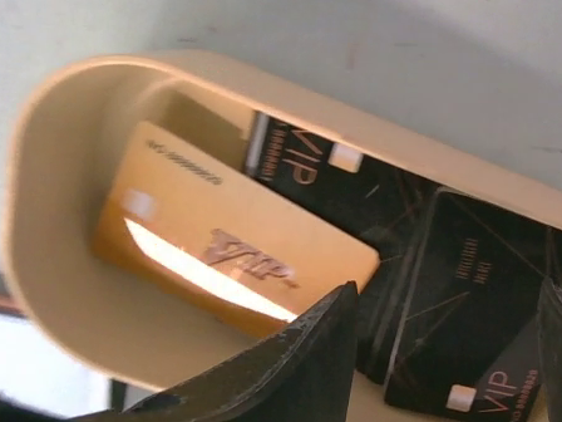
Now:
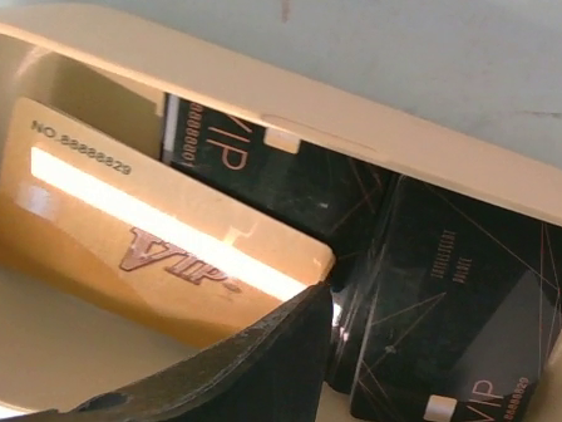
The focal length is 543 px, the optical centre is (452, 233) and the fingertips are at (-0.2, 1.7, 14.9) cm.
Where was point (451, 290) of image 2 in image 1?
[473, 290]
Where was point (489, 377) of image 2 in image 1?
[504, 369]
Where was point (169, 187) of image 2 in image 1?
[250, 197]
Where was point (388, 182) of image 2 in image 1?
[426, 198]
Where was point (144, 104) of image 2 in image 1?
[233, 131]
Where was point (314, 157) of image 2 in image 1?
[369, 175]
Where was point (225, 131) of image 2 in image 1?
[299, 152]
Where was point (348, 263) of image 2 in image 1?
[388, 265]
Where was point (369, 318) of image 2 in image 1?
[403, 314]
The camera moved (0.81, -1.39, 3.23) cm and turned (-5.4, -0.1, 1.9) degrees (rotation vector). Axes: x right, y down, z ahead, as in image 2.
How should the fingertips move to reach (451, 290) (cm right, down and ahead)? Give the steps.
In image 1: (473, 290)
Lens distortion: small
Without the rotation = (473, 290) rotated by (5.4, 0.1, -1.9) degrees = (475, 238)
Disparity in y = 238 - 290 = -52 px
Pixels from centre = 238 - 233 = 5 px
Depth = (focal length * move down - pixels from centre * move ahead) / disparity = (543 * (-1.39) - 5 * 3.23) / (-52) = (-754.77 - 16.15) / (-52) = -770.92 / (-52) = 14.8 cm
Right of the camera = (x - centre x) * depth / focal length = (451 - 452) * 14.8 / 543 = 0.0 cm
Down from the camera = (y - centre y) * depth / focal length = (290 - 233) * 14.8 / 543 = 1.6 cm
From the fingertips = (right, down, depth) - fingertips = (0.0, 1.6, 14.8) - (-0.2, 1.7, 14.9) = (0.2, -0.1, -0.1) cm
Is that point where the fingertips would close? yes
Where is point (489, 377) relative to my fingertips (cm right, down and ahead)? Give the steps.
In image 1: (504, 369)
Lens distortion: small
Without the rotation = (504, 369) rotated by (5.4, 0.1, -1.9) degrees = (508, 314)
Disparity in y = 314 - 377 = -63 px
Pixels from centre = 314 - 233 = 81 px
Depth = (focal length * move down - pixels from centre * move ahead) / disparity = (543 * (-1.39) - 81 * 3.23) / (-63) = (-754.77 - 261.63) / (-63) = -1016.4 / (-63) = 16.1 cm
Right of the camera = (x - centre x) * depth / focal length = (489 - 452) * 16.1 / 543 = 1.1 cm
Down from the camera = (y - centre y) * depth / focal length = (377 - 233) * 16.1 / 543 = 4.3 cm
From the fingertips = (right, down, depth) - fingertips = (1.1, 4.3, 16.1) - (-0.2, 1.7, 14.9) = (1.3, 2.6, 1.2) cm
Is that point where the fingertips would close? no
